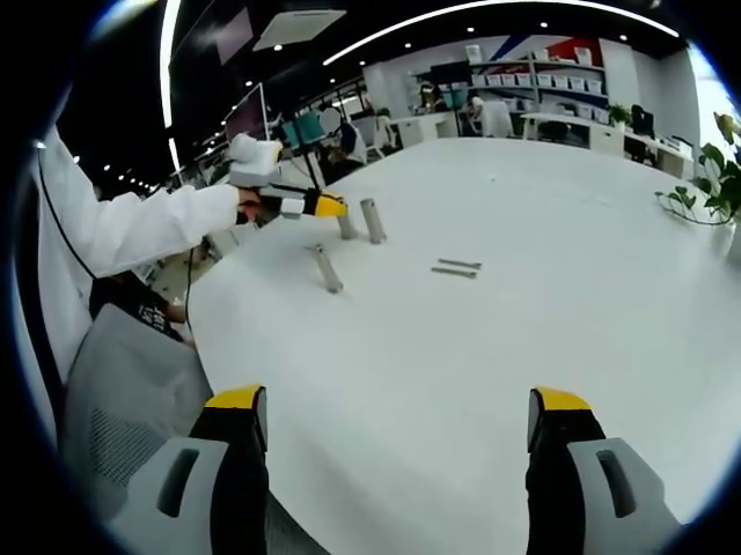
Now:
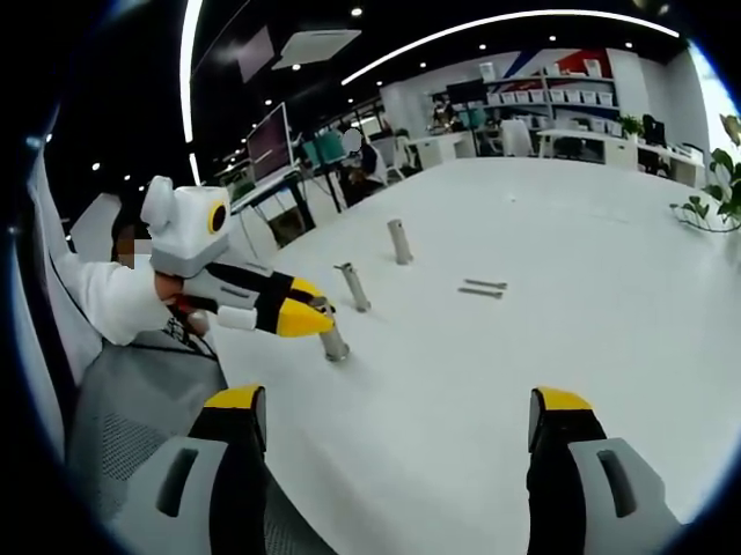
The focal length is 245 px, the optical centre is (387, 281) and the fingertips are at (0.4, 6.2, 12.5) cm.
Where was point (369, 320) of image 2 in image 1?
[341, 302]
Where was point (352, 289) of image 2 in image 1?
[323, 270]
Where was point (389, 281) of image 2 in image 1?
[362, 261]
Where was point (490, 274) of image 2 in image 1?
[466, 255]
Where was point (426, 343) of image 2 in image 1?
[398, 325]
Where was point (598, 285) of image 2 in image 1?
[577, 268]
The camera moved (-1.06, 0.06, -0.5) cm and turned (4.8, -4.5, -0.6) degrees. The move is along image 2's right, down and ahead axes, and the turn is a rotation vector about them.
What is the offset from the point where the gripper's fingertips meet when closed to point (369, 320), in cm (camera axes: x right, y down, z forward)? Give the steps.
Same point in image 1: (341, 302)
Lens distortion: small
Corrected for the turn = (341, 302) rotated by (-4.8, 4.5, 0.6) degrees = (360, 322)
Disparity in x = 360 − 369 = -9 px, too small to triangulate
Depth ≈ 28.1 cm
Right of the camera = (x − centre x) × depth / focal length = (369 − 387) × 28.1 / 245 = -2.1 cm
Down from the camera = (y − centre y) × depth / focal length = (320 − 281) × 28.1 / 245 = 4.5 cm
From the fingertips = (right, down, depth) − fingertips = (-2.1, 4.5, 28.1) − (0.4, 6.2, 12.5) = (-2.5, -1.7, 15.6) cm
Would closing now pinch that exact spot? no
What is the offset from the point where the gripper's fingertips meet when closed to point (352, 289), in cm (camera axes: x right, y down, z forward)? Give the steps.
Same point in image 1: (323, 270)
Lens distortion: small
Corrected for the turn = (323, 270) rotated by (-4.8, 4.5, 0.6) degrees = (343, 290)
Disparity in x = 343 − 352 = -9 px, too small to triangulate
Depth ≈ 28.1 cm
Right of the camera = (x − centre x) × depth / focal length = (352 − 387) × 28.1 / 245 = -4.0 cm
Down from the camera = (y − centre y) × depth / focal length = (289 − 281) × 28.1 / 245 = 0.9 cm
From the fingertips = (right, down, depth) − fingertips = (-4.0, 0.9, 28.1) − (0.4, 6.2, 12.5) = (-4.4, -5.3, 15.6) cm
Would closing now pinch that exact spot? no
